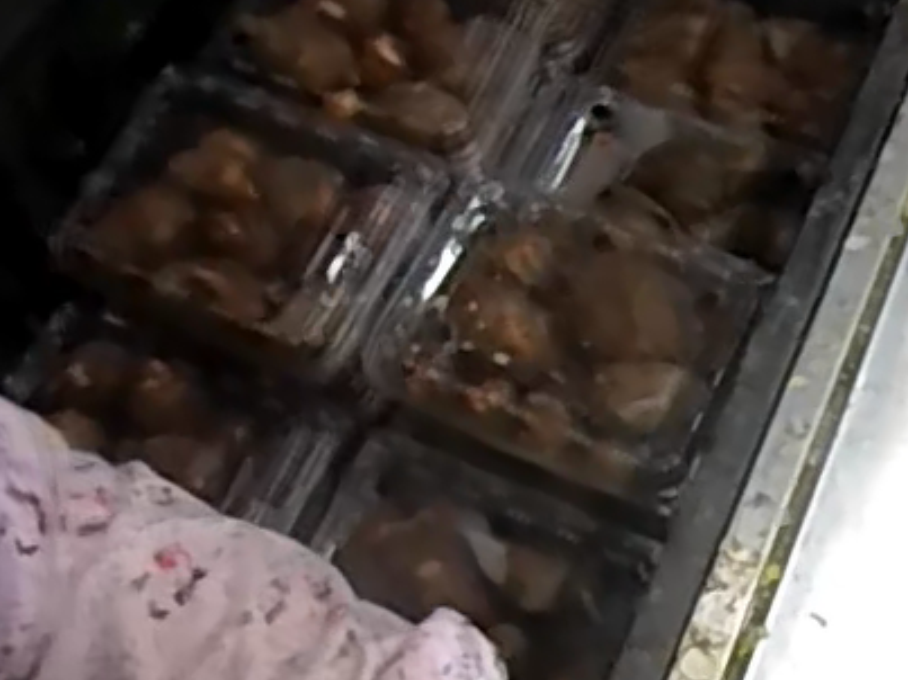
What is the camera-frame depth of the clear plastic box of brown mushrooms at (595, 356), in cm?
64.5
